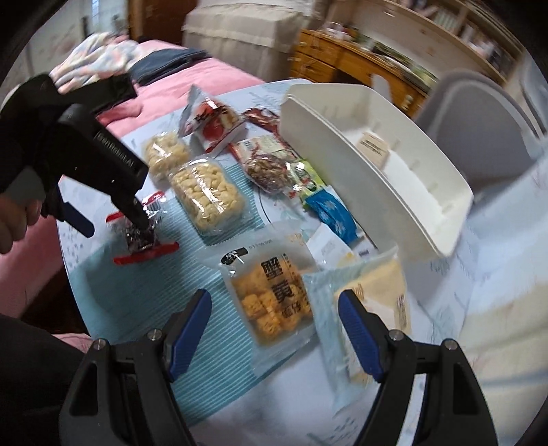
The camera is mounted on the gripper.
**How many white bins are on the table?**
There is one white bin.

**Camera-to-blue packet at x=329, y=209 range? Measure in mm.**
The blue packet at x=329, y=209 sits about 248 mm away.

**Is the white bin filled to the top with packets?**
No, it's nearly empty.

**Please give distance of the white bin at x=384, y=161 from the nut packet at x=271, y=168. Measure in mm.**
I get 241 mm.

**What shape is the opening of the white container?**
Rectangular with rounded corners

